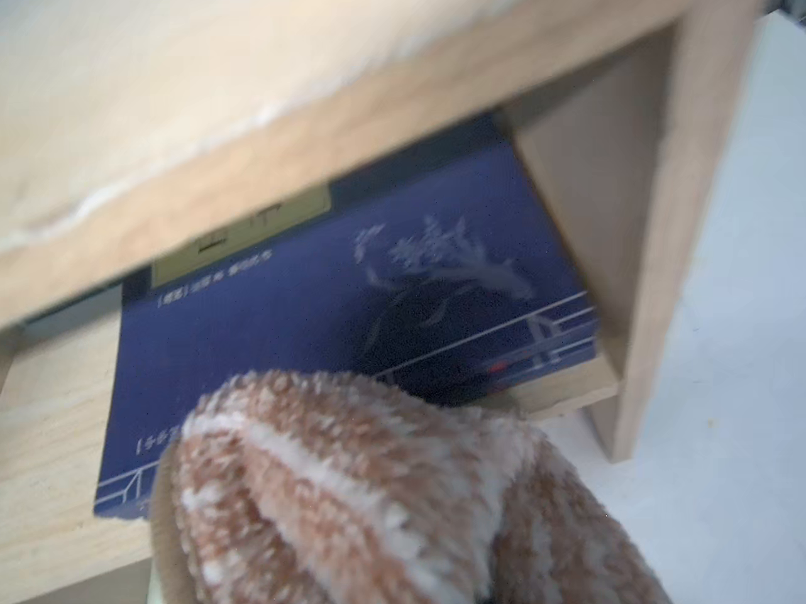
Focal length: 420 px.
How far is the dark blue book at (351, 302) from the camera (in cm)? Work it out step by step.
Actual size ≈ 18.7 cm
Endpoints: (114, 386), (556, 231)
Apparent size = √((556 - 114)² + (386 - 231)²) = 468 px
Depth = focal length · actual size / apparent size = 420 · 18.7 / 468 = 16.8 cm
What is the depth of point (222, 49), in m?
0.07
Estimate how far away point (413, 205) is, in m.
0.17
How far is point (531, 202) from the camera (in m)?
0.16
